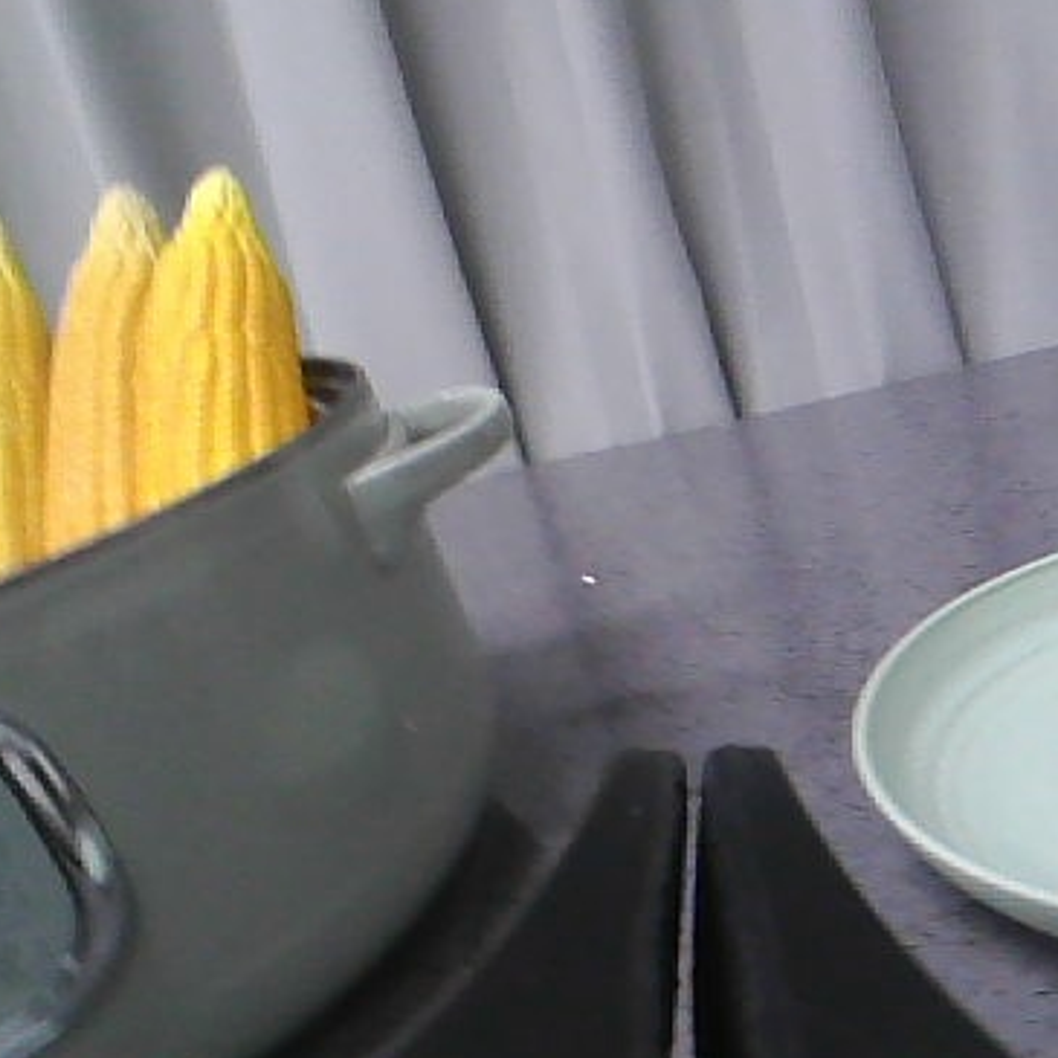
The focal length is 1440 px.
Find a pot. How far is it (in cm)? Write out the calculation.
Pixel: (111, 804)
Edges: (8, 581), (263, 1047)
Apparent span = √((263 − 8)² + (1047 − 581)²) = 531 px
Actual span ≈ 12.1 cm
Distance from the camera = focal length × actual span ÷ apparent span = 1440 × 12.1 ÷ 531 = 32.8 cm
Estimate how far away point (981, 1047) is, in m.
0.076
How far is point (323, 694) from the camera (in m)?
0.339
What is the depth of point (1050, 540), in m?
0.528
